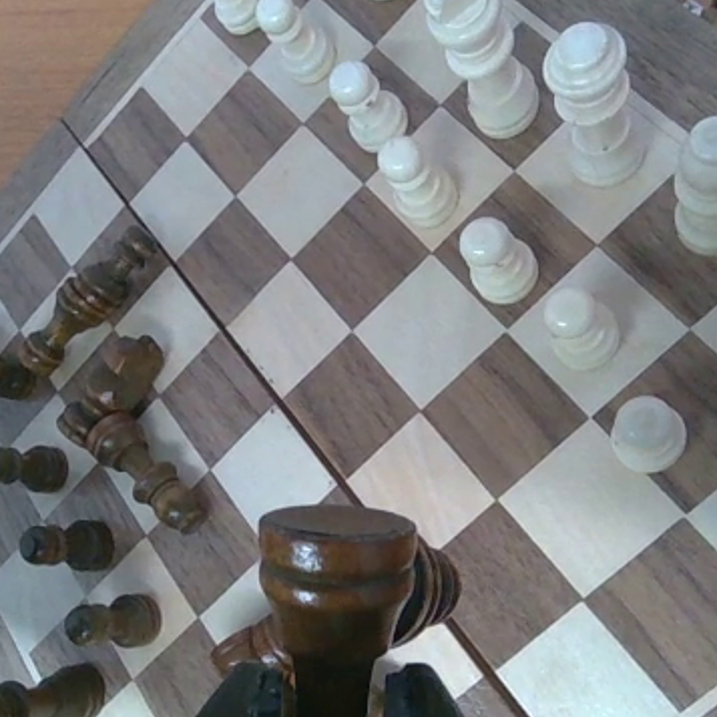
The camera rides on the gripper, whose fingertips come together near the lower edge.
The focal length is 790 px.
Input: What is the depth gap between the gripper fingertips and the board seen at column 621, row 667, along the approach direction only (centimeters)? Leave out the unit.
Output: 6.2
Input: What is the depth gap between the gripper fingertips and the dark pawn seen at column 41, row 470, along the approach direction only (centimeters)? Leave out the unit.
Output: 14.2
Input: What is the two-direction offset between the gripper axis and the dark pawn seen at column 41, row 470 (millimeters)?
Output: 94 left, then 53 down
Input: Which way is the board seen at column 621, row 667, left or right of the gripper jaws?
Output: right
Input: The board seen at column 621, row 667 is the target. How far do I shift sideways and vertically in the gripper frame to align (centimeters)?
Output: 6.4 right, then 5.6 down
